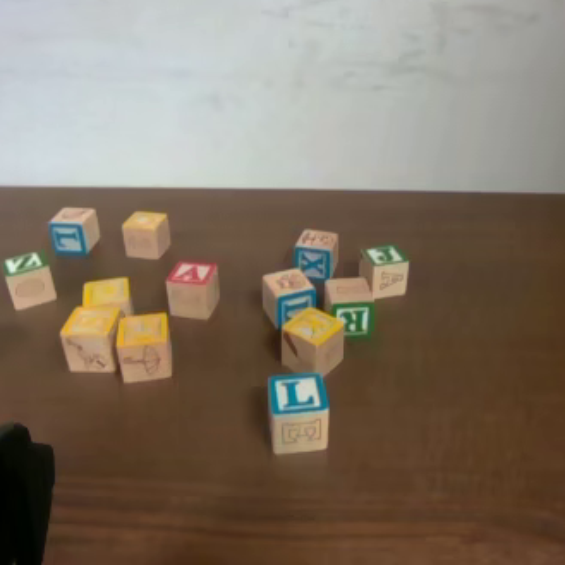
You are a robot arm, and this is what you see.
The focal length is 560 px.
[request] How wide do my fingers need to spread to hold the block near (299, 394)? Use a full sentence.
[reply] The estimated width of the block near (299, 394) is 0.031 metres.
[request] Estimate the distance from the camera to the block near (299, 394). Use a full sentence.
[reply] The camera depth at the block near (299, 394) is 0.304 metres.
